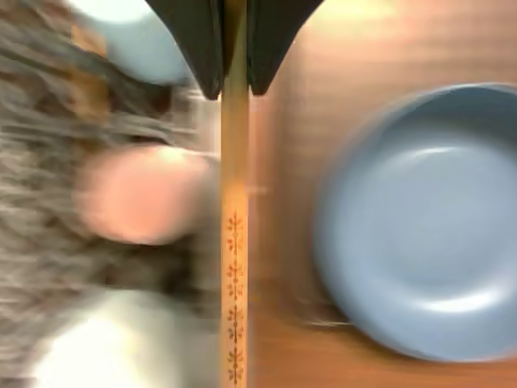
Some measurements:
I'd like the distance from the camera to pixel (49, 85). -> Maybe 29.9 cm.
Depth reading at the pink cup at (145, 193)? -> About 21.0 cm from the camera.
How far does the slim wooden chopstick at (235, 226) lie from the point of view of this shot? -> 8.8 cm from the camera.
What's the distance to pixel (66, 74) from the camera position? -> Looks like 29.8 cm.
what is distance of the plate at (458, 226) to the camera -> Around 29.9 cm.
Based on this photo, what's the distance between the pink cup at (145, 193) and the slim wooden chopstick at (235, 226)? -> I'd say 13.7 cm.
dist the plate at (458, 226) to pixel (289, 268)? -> Roughly 14.7 cm in a straight line.
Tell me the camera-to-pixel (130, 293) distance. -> Approximately 26.6 cm.
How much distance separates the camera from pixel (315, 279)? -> Pixel (315, 279) sits about 31.4 cm away.
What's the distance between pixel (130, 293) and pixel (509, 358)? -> It's about 33.1 cm.
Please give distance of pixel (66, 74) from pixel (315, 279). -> That's roughly 28.3 cm.
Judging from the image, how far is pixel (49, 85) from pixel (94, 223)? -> ~12.8 cm
